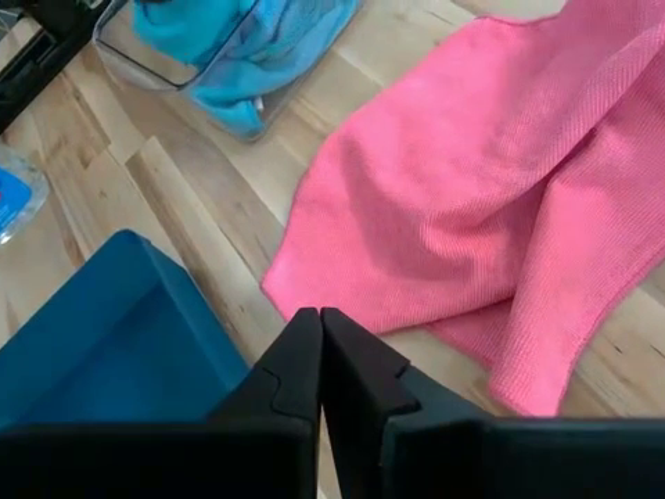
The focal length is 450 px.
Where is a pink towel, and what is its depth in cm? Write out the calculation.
Location: (504, 189)
Edges: (401, 80), (643, 274)
Span in pixels = sqrt((643 - 401)^2 + (274 - 80)^2) = 310 px
Real span: about 20.3 cm
Distance from the camera = focal length * real span / span in pixels = 450 * 20.3 / 310 = 29.5 cm
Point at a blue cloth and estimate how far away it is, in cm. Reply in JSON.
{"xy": [290, 28], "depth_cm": 35.8}
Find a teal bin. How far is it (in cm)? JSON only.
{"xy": [121, 355], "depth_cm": 39.0}
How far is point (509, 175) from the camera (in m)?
0.271
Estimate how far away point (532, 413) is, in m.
0.231
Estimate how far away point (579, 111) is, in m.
0.254
